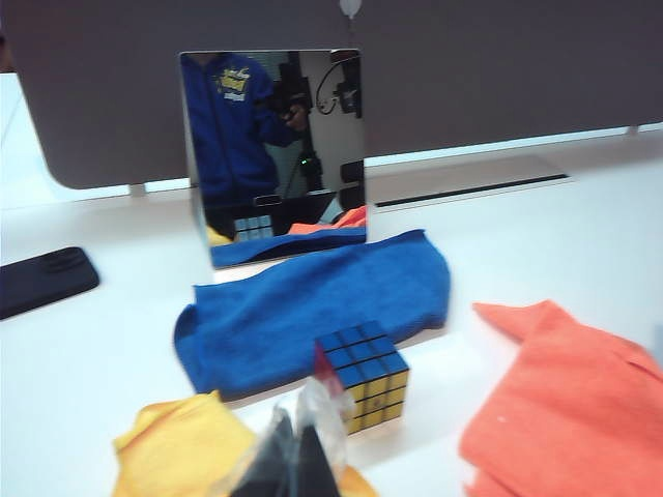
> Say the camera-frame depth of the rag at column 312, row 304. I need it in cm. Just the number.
49.0
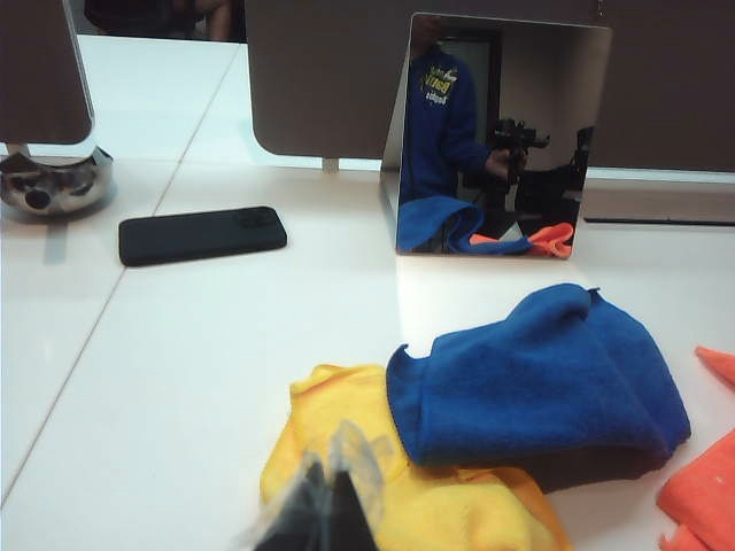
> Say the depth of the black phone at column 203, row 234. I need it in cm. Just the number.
54.4
